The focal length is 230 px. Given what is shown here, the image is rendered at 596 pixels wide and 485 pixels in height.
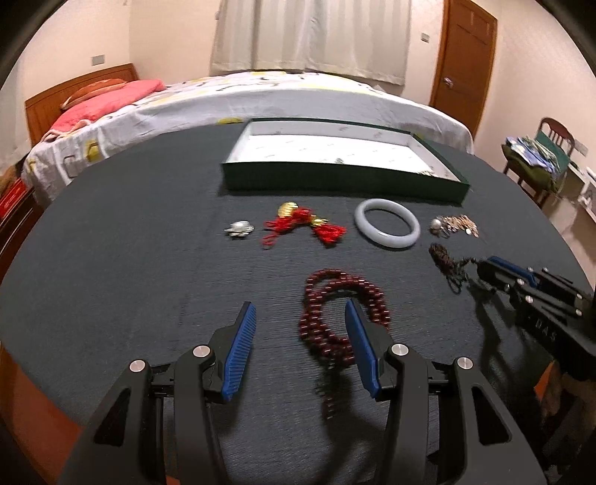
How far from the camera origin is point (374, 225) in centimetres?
22.2

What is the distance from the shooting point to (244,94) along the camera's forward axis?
52.4 cm

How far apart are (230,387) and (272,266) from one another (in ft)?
0.390

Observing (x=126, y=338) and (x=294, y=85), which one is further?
(x=294, y=85)

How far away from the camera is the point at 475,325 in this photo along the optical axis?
0.143 meters

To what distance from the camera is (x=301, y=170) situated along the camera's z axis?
237 millimetres

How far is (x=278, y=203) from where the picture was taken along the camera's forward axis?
0.779 feet

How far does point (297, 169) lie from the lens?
0.773ft

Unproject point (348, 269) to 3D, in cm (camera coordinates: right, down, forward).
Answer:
(3.8, 1.6, 18.1)

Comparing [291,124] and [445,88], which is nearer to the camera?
[291,124]

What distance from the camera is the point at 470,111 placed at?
64.35 inches

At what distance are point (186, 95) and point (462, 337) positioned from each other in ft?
3.042

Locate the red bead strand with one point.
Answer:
(337,317)

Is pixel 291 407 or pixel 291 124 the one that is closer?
pixel 291 407

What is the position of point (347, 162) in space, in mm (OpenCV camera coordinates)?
(70, -129, 318)

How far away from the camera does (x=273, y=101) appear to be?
539 millimetres

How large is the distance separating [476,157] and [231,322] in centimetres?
77.6

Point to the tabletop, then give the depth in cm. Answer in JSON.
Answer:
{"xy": [149, 261], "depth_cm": 17.4}

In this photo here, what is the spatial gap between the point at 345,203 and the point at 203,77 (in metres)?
2.088
